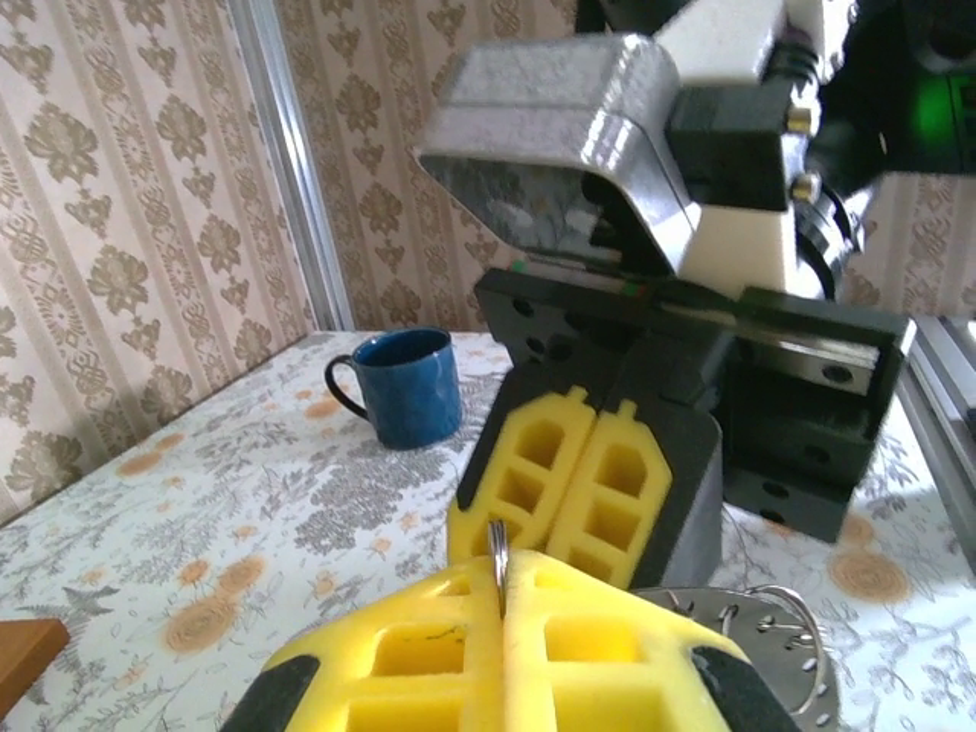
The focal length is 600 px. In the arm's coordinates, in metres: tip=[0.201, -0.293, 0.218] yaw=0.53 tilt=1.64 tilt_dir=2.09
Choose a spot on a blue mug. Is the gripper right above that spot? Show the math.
Blue mug: pixel (404, 366)
Spot straight below the gripper: below the picture
Offset right in the picture ≈ -0.094 m
Offset up in the picture ≈ 0.376 m
Picture right, in the arm's axes = (cos(yaw), sin(yaw)) = (cos(0.53), sin(0.53)) = (0.863, 0.506)
Picture up, in the arm's axes = (-sin(yaw), cos(yaw)) = (-0.506, 0.863)
Move = offset right × picture right + offset up × picture up = -0.094 × (0.863, 0.506) + 0.376 × (-0.506, 0.863) = (-0.271, 0.277) m
Target = tip + move = (0.201, -0.293) + (-0.271, 0.277) = (-0.070, -0.016) m
Distance to move = √((-0.271)² + 0.277²) = 0.388 m
Lined up (within 0.02 m)? 0.388 ≥ 0.02, so no
